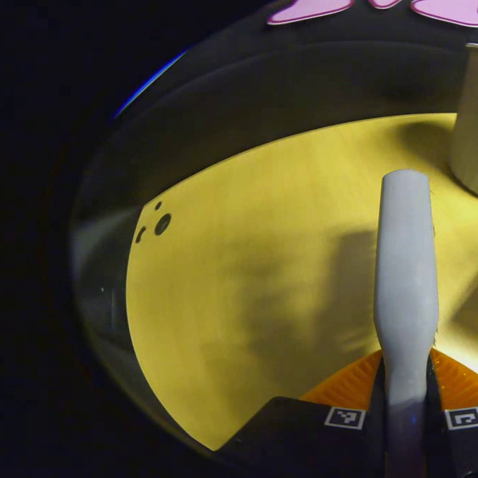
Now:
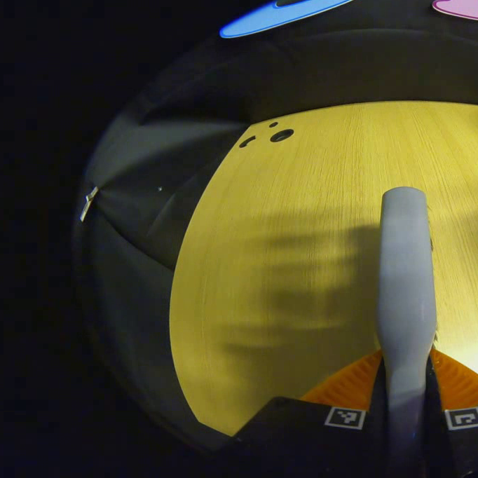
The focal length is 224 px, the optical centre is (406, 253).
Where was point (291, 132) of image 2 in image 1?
[169, 216]
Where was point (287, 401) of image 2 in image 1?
on the gripper
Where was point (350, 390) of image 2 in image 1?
on the gripper
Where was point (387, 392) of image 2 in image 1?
on the gripper
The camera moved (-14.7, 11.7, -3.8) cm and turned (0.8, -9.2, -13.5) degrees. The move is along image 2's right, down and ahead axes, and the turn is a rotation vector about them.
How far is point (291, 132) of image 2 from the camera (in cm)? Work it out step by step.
Same point in image 1: (169, 216)
Lens distortion: too large to triangulate
Depth ≈ 35.1 cm
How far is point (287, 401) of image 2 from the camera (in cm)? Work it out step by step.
Same point in image 1: it moves with the camera, so can't triangulate
Depth ≈ 6.8 cm
